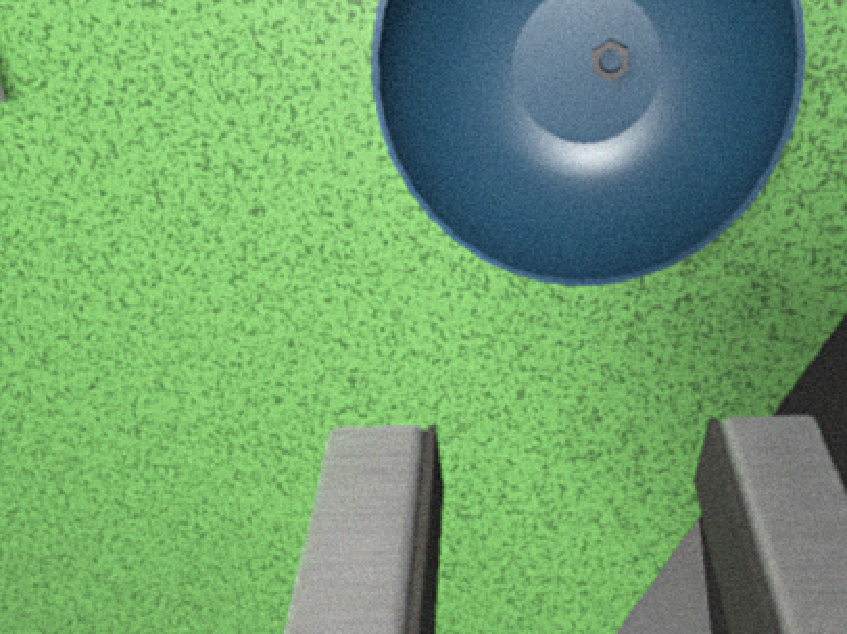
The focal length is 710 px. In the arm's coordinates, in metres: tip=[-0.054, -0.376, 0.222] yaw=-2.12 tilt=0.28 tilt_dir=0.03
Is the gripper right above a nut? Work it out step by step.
Nut: at (597, 63)
Where the gripper would land: (614, 86)
Gap right in the image ≈ -0.009 m
Gap up in the image ≈ 0.012 m
Image right, in the arm's axes = (cos(yaw), sin(yaw)) = (cos(-2.12), sin(-2.12)) = (-0.522, -0.853)
Image up, in the arm's axes = (-sin(yaw), cos(yaw)) = (0.853, -0.522)
Move = gap right × image right + gap up × image up = -0.009 × (-0.522, -0.853) + 0.012 × (0.853, -0.522) = (0.015, 0.001) m
Goal = tip + move = (-0.054, -0.376) + (0.015, 0.001) = (-0.039, -0.375) m
Distance to move = √(0.015² + 0.001²) = 0.015 m
Lined up (within 0.02 m)? 0.015 < 0.02, so yes
